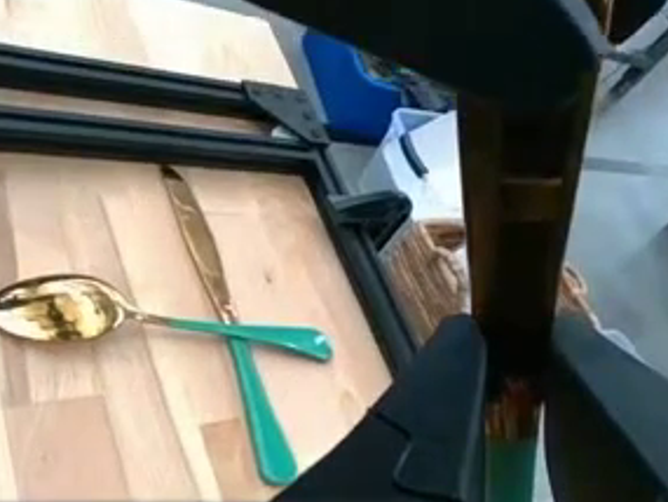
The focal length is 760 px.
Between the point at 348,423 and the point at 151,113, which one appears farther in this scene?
the point at 151,113

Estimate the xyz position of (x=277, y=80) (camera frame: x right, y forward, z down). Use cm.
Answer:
(-4.6, 65.3, -14.5)

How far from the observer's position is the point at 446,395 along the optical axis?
0.255 feet

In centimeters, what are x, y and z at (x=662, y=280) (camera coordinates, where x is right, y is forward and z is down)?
(119.5, 264.1, 10.8)

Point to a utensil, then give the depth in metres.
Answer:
(507, 479), 0.100 metres

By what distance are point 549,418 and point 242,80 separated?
1.790ft

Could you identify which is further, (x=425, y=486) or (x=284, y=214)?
(x=284, y=214)

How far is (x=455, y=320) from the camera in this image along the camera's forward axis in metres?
0.100

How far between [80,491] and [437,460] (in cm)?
35.1

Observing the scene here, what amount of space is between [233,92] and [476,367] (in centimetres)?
53.6

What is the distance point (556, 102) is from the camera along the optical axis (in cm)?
8.1

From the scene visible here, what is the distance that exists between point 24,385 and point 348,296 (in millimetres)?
225

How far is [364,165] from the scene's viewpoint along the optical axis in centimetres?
211.5

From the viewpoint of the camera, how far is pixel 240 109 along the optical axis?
0.594 m

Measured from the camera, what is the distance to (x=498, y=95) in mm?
81

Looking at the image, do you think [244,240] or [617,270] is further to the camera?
[617,270]

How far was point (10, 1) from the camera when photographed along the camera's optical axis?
55.1 centimetres

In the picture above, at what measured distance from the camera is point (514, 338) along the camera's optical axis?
9.7 centimetres
